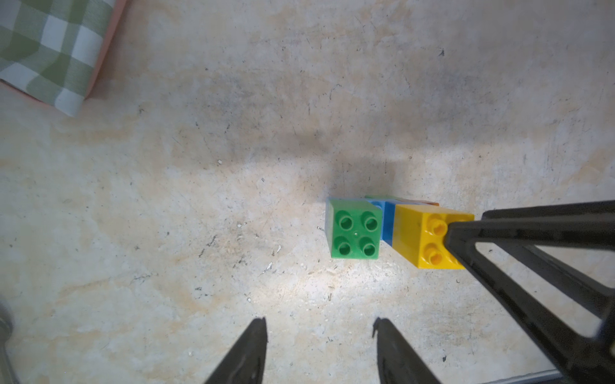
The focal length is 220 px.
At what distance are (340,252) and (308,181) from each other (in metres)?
0.108

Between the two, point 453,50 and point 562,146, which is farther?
point 562,146

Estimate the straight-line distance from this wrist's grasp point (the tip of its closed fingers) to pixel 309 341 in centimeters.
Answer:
18.1

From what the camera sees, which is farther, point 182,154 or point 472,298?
point 472,298

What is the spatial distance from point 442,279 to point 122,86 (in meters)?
0.383

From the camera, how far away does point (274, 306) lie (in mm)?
238

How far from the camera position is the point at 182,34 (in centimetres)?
20.0

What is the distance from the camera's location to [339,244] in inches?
5.09

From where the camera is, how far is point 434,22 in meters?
0.217

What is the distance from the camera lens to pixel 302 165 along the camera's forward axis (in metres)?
0.223

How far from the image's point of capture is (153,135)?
0.208m

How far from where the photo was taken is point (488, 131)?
23.5 centimetres

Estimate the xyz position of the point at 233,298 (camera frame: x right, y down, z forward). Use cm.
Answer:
(-8.7, 9.9, 23.3)

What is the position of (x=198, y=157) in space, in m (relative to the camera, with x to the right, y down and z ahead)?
(-0.115, -0.041, 0.214)

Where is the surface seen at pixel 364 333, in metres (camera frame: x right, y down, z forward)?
(0.060, 0.145, 0.251)

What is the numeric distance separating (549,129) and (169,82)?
406 millimetres

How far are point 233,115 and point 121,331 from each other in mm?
245

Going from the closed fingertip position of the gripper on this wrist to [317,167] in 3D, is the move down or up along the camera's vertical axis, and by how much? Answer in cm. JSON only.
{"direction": "up", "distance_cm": 8.3}

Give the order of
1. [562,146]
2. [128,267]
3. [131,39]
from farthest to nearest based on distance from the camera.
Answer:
[562,146]
[128,267]
[131,39]

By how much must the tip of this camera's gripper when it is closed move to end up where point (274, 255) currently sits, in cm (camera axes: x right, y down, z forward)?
(-4.2, 0.5, 13.6)

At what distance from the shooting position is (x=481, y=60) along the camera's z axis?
225 mm

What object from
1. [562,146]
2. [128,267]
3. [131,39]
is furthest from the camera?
[562,146]

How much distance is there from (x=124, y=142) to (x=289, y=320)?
23.9cm

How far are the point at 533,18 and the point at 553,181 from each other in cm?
16.8

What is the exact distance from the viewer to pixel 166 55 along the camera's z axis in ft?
0.659

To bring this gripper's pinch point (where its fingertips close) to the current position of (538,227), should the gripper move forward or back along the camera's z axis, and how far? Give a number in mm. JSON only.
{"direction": "back", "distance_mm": 18}
